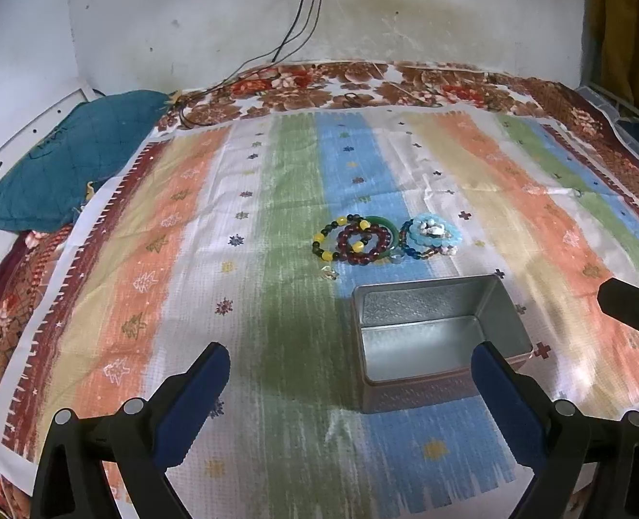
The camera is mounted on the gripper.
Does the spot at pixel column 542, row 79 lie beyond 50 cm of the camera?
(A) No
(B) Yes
(B) Yes
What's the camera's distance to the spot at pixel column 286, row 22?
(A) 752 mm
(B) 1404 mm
(A) 752 mm
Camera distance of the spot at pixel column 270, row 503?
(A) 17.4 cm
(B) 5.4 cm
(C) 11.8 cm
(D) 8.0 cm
(A) 17.4 cm
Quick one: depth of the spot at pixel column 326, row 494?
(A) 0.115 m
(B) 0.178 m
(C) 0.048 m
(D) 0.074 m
(B) 0.178 m
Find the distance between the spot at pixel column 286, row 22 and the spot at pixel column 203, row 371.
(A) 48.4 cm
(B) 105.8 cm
(B) 105.8 cm
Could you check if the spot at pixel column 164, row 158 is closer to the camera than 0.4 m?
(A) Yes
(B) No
(B) No
